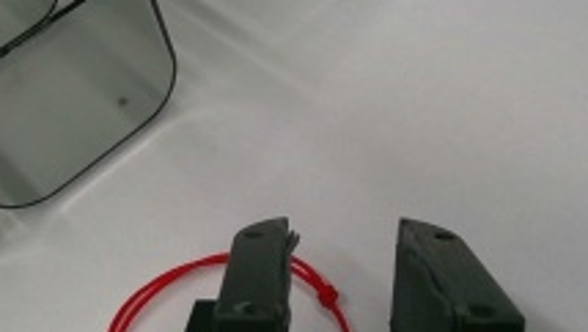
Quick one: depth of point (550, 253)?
Approximately 13.3 cm.
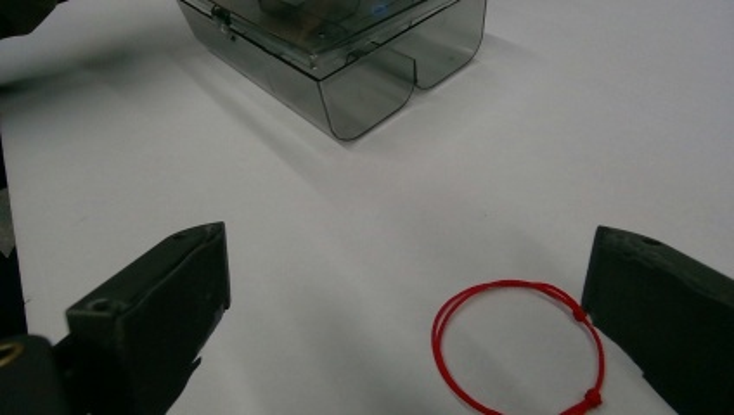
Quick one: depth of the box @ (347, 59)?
Approximately 18.4 cm.
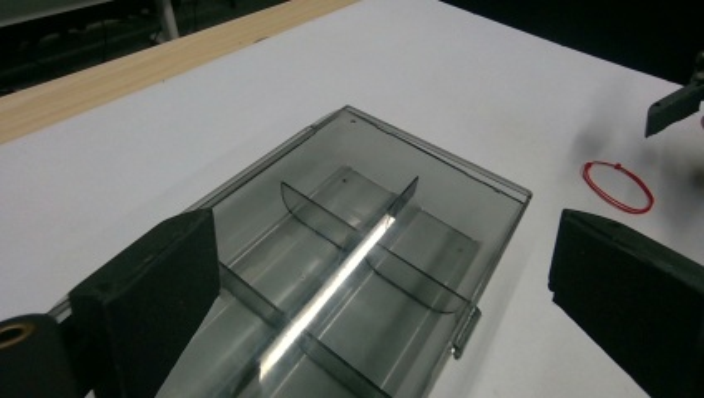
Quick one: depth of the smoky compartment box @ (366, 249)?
Approximately 22.0 cm.
